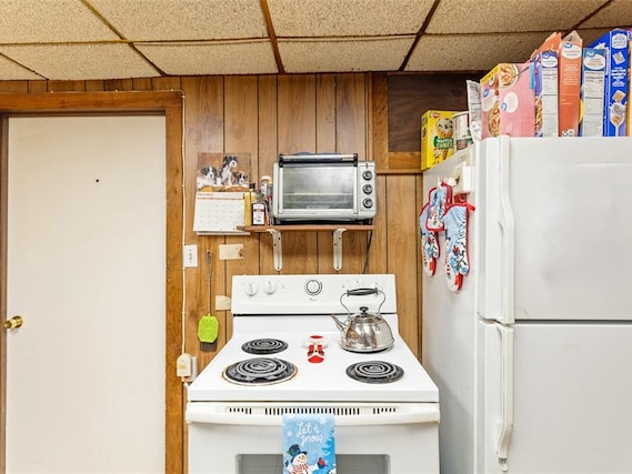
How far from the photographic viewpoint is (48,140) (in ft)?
6.52

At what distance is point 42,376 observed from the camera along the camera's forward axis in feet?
6.58

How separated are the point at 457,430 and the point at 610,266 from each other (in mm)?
736

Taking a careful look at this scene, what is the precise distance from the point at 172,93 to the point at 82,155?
57cm

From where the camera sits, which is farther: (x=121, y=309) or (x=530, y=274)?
(x=121, y=309)

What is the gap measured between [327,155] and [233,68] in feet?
2.04

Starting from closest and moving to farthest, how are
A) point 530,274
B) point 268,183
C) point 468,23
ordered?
point 530,274 → point 468,23 → point 268,183

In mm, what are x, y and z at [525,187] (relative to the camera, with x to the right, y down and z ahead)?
(608, -145, 1177)

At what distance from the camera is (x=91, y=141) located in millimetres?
1983

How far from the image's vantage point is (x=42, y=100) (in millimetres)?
1905

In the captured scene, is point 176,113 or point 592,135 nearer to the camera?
point 592,135

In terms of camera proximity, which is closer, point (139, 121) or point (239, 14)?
point (239, 14)

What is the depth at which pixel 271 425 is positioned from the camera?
117cm

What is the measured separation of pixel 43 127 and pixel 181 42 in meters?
0.96

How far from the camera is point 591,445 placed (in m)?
1.18

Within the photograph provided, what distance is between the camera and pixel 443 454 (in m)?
1.60

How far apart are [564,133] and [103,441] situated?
7.84ft

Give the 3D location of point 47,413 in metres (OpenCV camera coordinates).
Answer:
(-1.36, 0.90, 2.00)

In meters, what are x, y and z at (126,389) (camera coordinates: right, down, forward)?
(-0.96, 0.77, 1.99)

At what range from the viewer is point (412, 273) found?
6.33 feet

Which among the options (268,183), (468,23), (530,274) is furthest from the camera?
(268,183)

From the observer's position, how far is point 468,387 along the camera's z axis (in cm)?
132

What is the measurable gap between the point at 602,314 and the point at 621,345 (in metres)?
0.10
